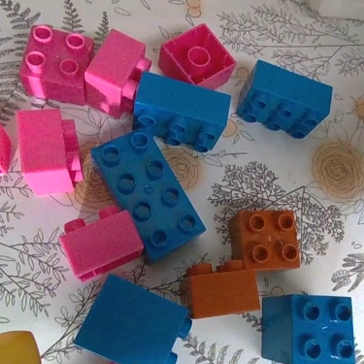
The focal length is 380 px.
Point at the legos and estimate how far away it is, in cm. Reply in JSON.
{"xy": [147, 194], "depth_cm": 18.9}
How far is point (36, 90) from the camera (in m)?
0.20
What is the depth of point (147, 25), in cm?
23.6
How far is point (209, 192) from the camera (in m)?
0.22
